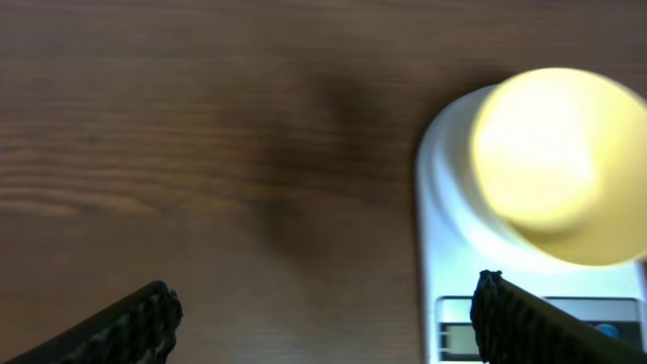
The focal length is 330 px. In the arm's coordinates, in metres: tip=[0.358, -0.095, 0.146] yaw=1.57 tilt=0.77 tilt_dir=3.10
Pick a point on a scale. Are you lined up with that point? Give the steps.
Scale: at (598, 293)
Spot straight below the gripper: (314, 291)
Gap right in the image ≈ 0.197 m
Gap up in the image ≈ 0.000 m
Image right, in the arm's axes = (cos(yaw), sin(yaw)) = (cos(1.57), sin(1.57)) = (0.001, 1.000)
Image up, in the arm's axes = (-sin(yaw), cos(yaw)) = (-1.000, 0.001)
Move = gap right × image right + gap up × image up = 0.197 × (0.001, 1.000) + 0.000 × (-1.000, 0.001) = (0.000, 0.197) m
Target = tip + move = (0.358, -0.095) + (0.000, 0.197) = (0.358, 0.102) m
Distance to move = √(0.000² + 0.197²) = 0.197 m
Lined up (within 0.02 m)? 0.197 ≥ 0.02, so no
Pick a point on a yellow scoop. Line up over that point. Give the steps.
Yellow scoop: at (558, 143)
Spot straight below the gripper: (314, 291)
Gap right in the image ≈ 0.169 m
Gap up in the image ≈ 0.101 m
Image right, in the arm's axes = (cos(yaw), sin(yaw)) = (cos(1.57), sin(1.57)) = (0.001, 1.000)
Image up, in the arm's axes = (-sin(yaw), cos(yaw)) = (-1.000, 0.001)
Move = gap right × image right + gap up × image up = 0.169 × (0.001, 1.000) + 0.101 × (-1.000, 0.001) = (-0.101, 0.169) m
Target = tip + move = (0.358, -0.095) + (-0.101, 0.169) = (0.257, 0.074) m
Distance to move = √((-0.101)² + 0.169²) = 0.197 m
Lined up before the move (within 0.02 m)? 0.197 ≥ 0.02, so no
